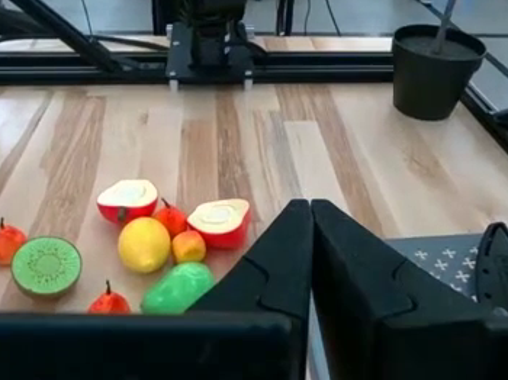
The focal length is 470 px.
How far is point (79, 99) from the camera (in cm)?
64.3
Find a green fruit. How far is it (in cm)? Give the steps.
Pixel: (48, 258)
Opposite edges: (12, 267), (80, 267)
Span in the image = 80 - 12 = 68 px
True span: about 5.0 cm
Distance = focal length * true span / span in the image = 470 * 5.0 / 68 = 34.6 cm
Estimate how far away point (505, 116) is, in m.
0.61
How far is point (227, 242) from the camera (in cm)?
41.3
